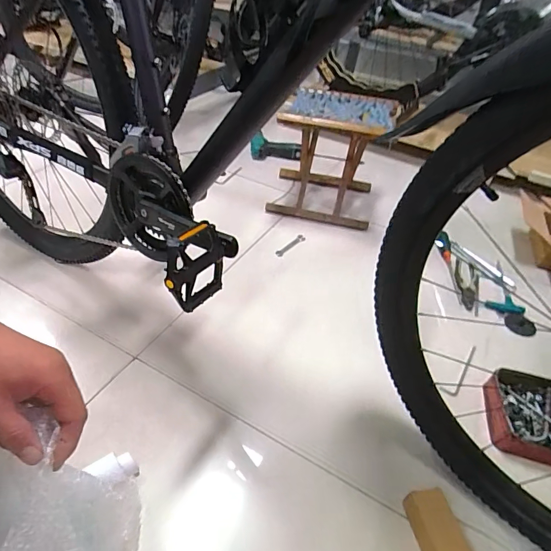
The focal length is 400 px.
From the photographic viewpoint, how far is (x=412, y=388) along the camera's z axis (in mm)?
671

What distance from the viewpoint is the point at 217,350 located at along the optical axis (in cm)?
83.1

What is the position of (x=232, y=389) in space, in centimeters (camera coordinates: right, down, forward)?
(-8.5, 22.2, 76.5)

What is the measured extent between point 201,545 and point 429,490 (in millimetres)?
349

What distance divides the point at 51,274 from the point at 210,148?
0.597 m

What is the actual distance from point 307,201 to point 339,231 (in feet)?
0.643

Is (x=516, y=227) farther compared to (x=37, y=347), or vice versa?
(x=516, y=227)

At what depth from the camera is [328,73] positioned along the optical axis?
1.600 meters

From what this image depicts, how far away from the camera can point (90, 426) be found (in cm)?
65.5

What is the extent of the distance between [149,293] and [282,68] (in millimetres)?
578

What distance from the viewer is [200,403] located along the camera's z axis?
72.0 cm

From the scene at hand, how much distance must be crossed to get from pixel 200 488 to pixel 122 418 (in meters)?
0.185

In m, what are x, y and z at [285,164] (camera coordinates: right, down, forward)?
(0.030, -0.383, 1.456)

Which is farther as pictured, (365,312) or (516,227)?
(516,227)

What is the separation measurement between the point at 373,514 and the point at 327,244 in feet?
2.229

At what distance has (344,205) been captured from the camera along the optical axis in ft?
4.335

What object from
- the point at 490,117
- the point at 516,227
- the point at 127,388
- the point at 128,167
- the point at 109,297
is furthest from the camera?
the point at 516,227

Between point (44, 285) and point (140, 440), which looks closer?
point (140, 440)

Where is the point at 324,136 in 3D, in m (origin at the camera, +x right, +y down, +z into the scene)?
(0.186, -0.540, 1.653)

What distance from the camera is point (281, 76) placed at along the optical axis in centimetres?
50.1

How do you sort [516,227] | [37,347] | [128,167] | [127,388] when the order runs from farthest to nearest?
[516,227], [127,388], [128,167], [37,347]

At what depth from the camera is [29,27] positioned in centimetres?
192.9

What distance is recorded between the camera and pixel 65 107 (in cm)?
78.6
